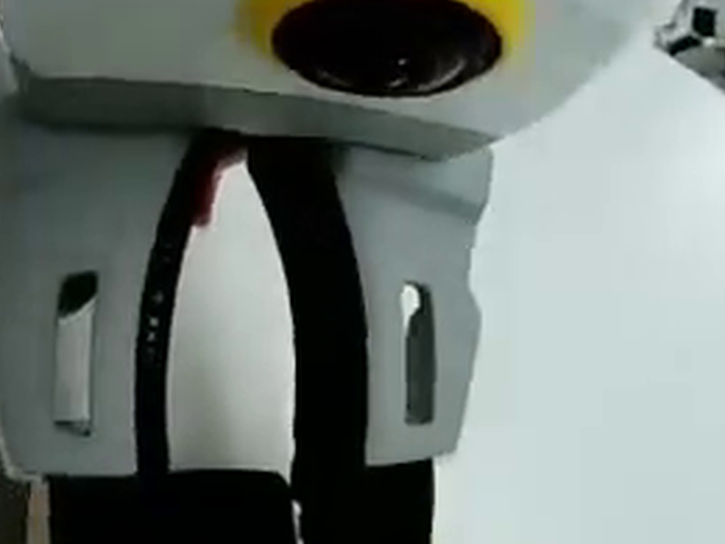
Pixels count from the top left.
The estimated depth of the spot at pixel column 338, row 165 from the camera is 10.1 cm.
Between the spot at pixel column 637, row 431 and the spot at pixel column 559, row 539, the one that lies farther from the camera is the spot at pixel column 637, row 431.
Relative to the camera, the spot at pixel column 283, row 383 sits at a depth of 17.4 cm.
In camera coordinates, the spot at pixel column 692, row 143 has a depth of 50.9 cm.
